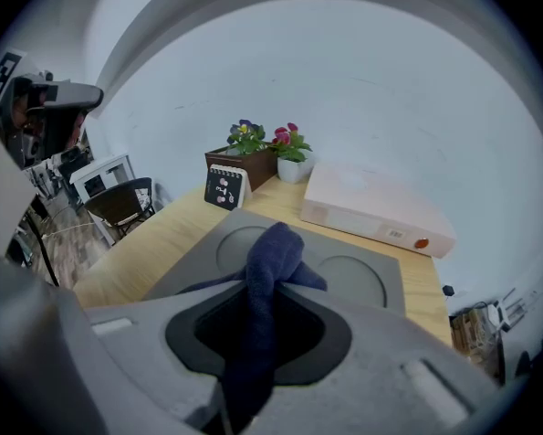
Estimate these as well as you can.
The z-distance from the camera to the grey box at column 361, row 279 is 0.124m.
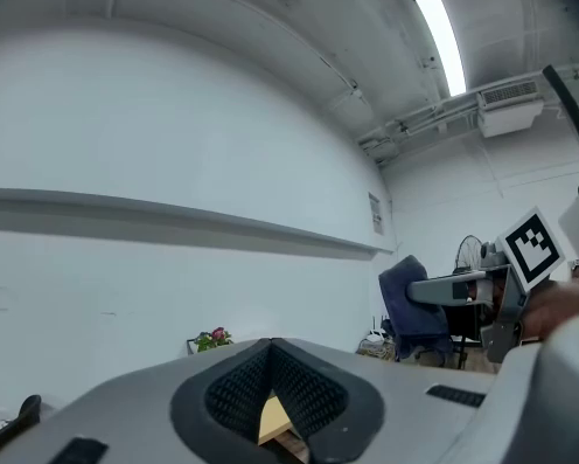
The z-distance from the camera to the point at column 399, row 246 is 2.695m.
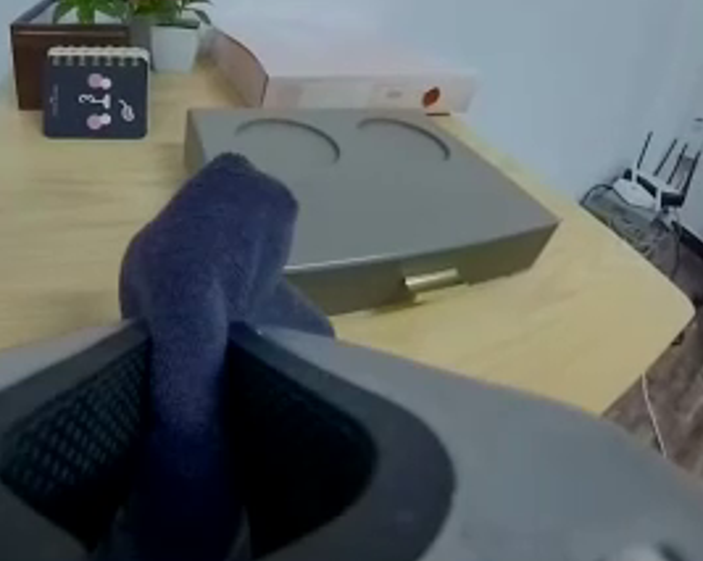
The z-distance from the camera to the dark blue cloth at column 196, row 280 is 0.096m.
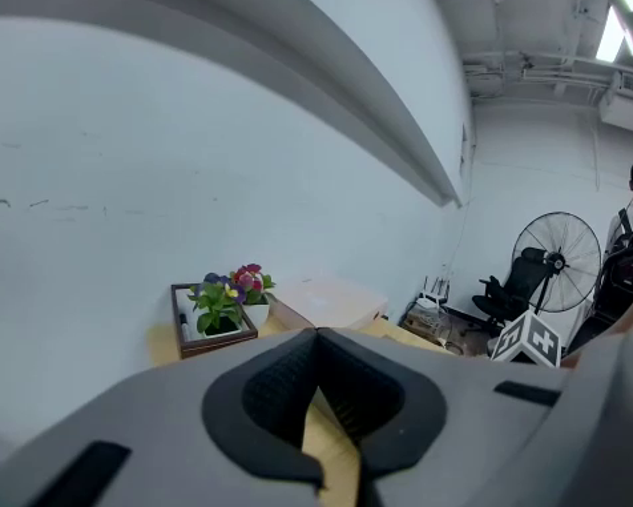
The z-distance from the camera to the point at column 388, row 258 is 1.153m.
